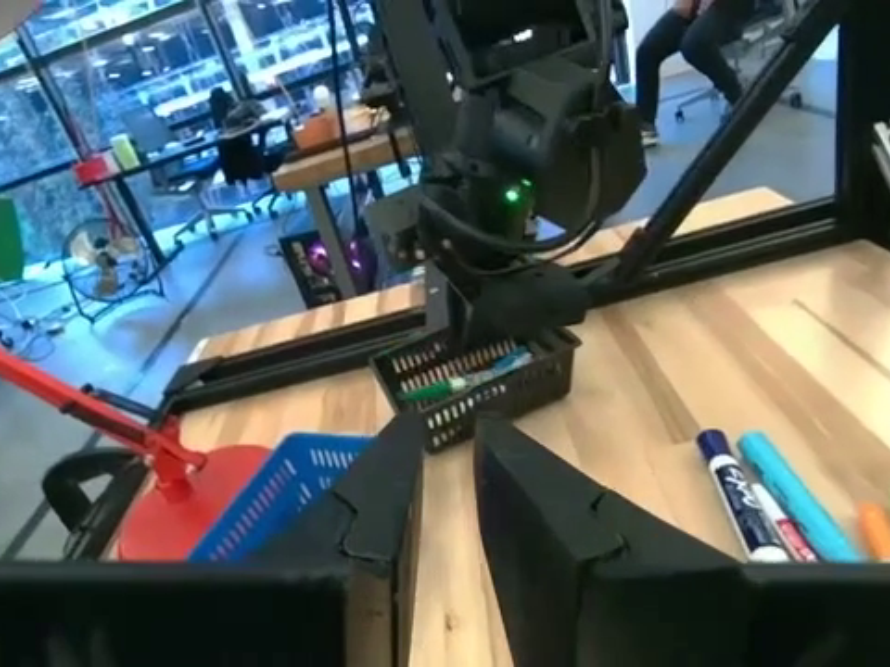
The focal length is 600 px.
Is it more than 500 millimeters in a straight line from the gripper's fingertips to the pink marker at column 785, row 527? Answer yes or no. No
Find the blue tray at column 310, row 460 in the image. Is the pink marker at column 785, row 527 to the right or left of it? Right
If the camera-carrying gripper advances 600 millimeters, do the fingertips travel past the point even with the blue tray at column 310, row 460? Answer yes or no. Yes
